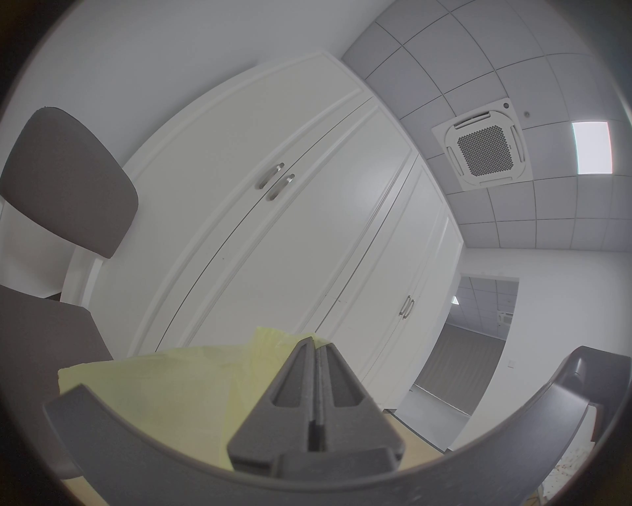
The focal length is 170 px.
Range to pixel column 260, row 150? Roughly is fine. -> 0.44 m.
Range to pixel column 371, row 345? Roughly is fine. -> 0.67 m.
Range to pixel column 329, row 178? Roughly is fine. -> 0.54 m.
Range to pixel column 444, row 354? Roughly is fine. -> 4.37 m.
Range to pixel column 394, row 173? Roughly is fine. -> 0.68 m.
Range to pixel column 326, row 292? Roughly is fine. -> 0.56 m.
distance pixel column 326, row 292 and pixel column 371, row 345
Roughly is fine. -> 0.36 m.
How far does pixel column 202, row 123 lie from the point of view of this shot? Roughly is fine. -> 0.36 m.
